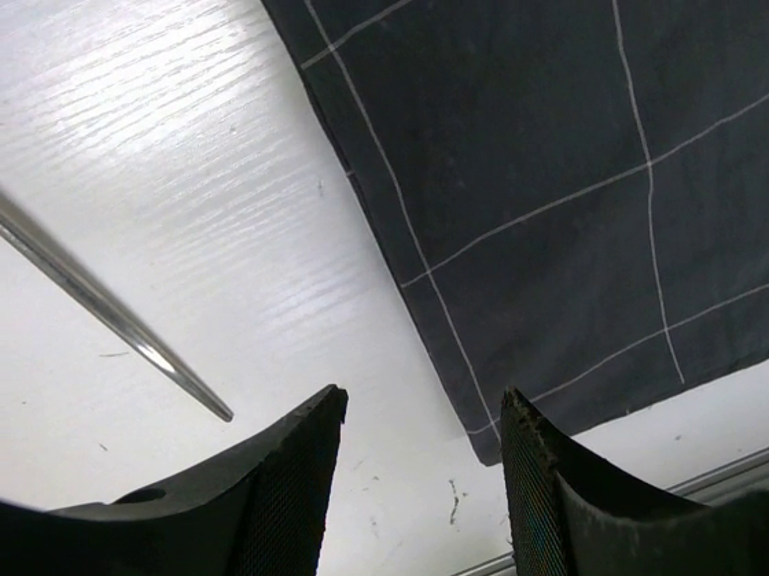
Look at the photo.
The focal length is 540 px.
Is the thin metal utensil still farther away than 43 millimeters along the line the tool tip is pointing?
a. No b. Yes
b. Yes

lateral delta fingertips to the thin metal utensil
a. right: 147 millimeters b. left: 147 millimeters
b. left: 147 millimeters

